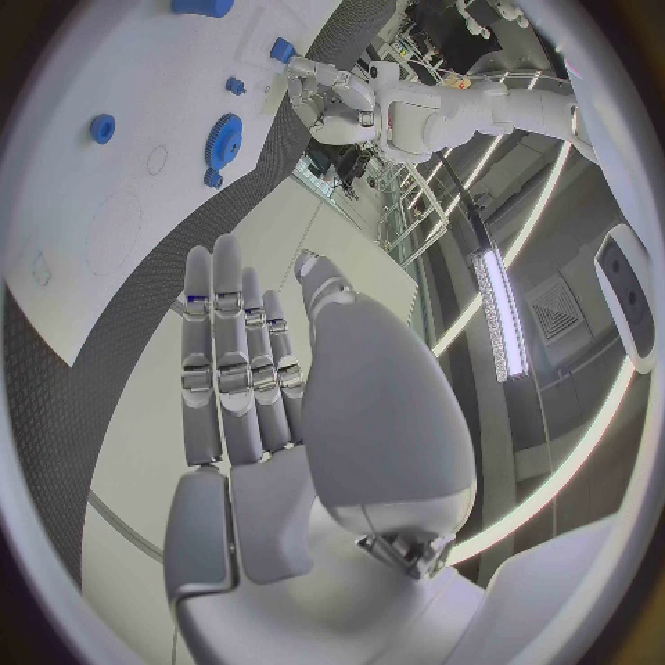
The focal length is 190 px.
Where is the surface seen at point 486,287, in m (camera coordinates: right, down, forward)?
(0.554, -0.122, 0.495)

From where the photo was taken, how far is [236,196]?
30.8 cm

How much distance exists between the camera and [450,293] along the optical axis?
2.161 meters

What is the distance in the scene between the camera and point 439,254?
2443 millimetres

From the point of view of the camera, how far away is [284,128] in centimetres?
29.2

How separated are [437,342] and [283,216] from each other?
2.013m

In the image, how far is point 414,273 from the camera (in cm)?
258.5

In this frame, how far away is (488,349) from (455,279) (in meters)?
0.952

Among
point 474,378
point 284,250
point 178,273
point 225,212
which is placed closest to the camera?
point 178,273

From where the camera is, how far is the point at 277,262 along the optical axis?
1.057 meters

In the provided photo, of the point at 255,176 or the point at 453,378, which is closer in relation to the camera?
the point at 255,176

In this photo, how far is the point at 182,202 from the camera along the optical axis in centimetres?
16.4

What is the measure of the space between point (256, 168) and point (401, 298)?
1252 millimetres

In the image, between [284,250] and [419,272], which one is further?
[419,272]

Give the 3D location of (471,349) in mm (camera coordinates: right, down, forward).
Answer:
(1640, 164, 1726)

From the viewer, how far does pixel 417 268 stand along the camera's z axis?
8.394ft

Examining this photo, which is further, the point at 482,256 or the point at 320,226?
the point at 320,226

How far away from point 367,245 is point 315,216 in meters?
0.390

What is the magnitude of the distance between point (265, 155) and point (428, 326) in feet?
7.851

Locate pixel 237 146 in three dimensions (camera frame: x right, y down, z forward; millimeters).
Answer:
(-110, -185, 174)

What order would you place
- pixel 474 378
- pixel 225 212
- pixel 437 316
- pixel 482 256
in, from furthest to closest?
1. pixel 437 316
2. pixel 474 378
3. pixel 482 256
4. pixel 225 212

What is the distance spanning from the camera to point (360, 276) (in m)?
1.223

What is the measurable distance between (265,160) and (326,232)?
84.0cm
